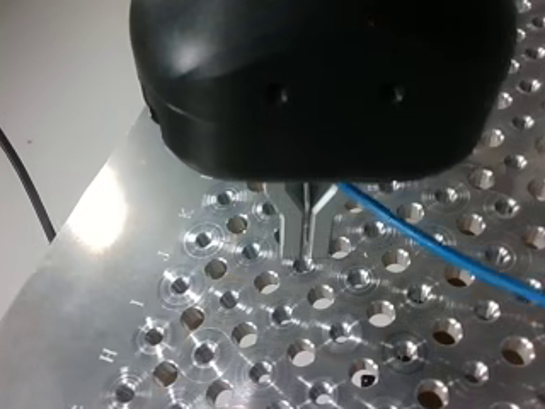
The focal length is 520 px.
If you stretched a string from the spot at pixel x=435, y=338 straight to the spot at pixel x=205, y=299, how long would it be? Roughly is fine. 3 inches
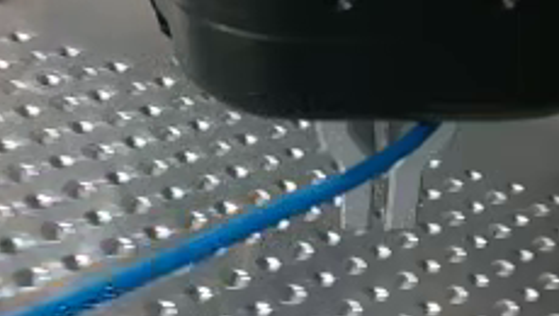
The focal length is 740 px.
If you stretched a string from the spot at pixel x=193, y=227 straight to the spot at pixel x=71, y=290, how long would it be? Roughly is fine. 2 inches
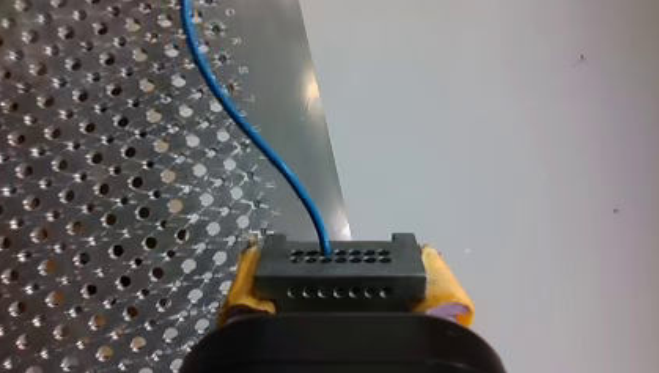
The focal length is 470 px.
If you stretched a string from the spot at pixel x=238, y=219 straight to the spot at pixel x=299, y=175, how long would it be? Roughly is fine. 2 inches
